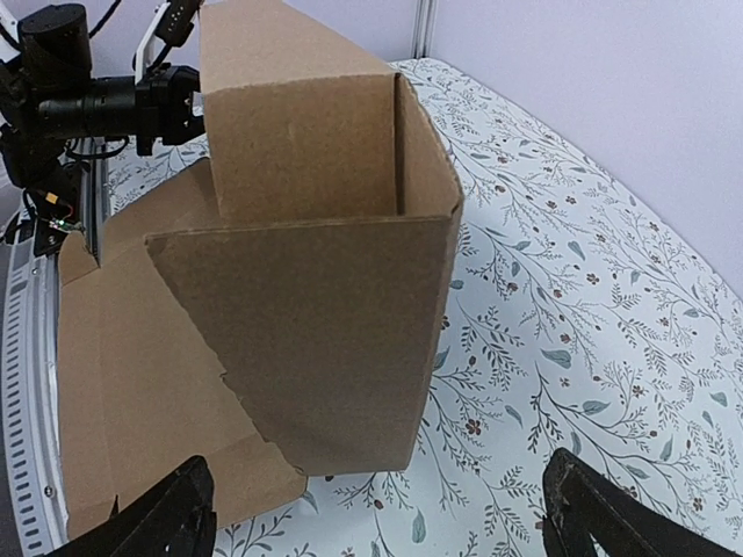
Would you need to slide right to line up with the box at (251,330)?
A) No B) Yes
A
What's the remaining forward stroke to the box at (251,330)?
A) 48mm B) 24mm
B
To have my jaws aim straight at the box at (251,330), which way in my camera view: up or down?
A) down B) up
B
